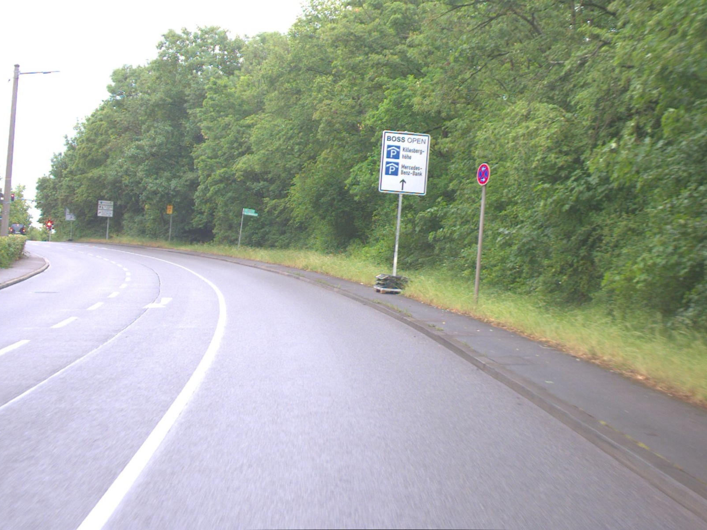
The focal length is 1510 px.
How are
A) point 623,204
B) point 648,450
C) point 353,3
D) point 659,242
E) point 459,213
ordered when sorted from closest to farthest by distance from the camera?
1. point 648,450
2. point 659,242
3. point 623,204
4. point 459,213
5. point 353,3

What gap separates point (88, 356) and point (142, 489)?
34.9ft

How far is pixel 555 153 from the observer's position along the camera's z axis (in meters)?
27.1

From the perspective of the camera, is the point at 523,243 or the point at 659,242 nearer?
the point at 659,242

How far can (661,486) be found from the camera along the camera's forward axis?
30.7 ft

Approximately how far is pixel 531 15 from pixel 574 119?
24.4ft

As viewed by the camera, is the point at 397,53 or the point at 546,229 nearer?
the point at 546,229

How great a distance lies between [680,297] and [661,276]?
3.45 ft

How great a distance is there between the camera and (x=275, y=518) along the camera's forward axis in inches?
331

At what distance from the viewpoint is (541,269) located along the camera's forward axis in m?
34.6

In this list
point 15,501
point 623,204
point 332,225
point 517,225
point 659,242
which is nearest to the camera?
point 15,501

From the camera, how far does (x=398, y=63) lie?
171ft

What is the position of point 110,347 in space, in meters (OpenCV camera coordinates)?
(-3.29, 1.11, 20.53)

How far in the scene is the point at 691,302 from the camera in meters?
24.4

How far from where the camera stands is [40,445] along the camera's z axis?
11.0 meters

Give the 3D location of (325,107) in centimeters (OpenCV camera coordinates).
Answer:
(-117, -663, 6409)

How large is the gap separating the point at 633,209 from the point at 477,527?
2203 cm

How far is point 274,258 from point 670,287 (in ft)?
181

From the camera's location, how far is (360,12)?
186 feet

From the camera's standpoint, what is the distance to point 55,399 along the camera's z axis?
14.1 metres

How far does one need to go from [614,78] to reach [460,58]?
16049 millimetres

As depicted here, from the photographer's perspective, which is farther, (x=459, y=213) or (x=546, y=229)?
(x=459, y=213)

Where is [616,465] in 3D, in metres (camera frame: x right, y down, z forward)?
(1.79, 1.36, 10.31)
